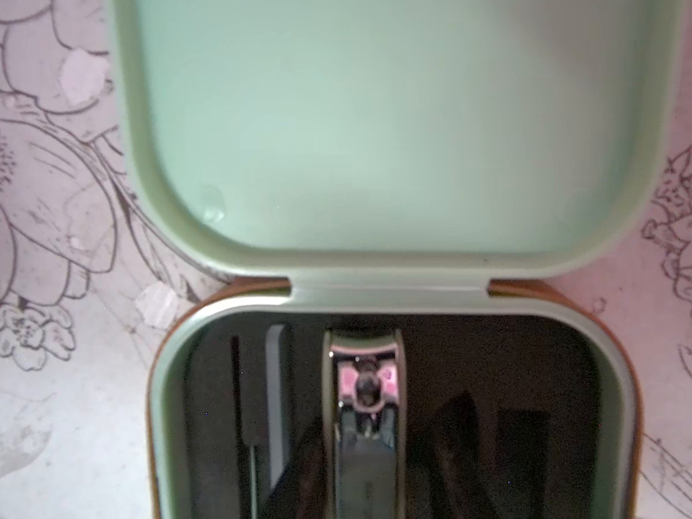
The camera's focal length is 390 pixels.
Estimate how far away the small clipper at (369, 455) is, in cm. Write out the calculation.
Physical span ≈ 1.7 cm
Opposite edges: (326, 456), (404, 455)
Apparent span = √((404 − 326)² + (456 − 455)²) = 78 px
Depth = focal length × physical span ÷ apparent span = 390 × 1.7 ÷ 78 = 8.5 cm
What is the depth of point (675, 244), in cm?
9.8
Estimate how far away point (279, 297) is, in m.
0.088
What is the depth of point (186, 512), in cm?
9.8
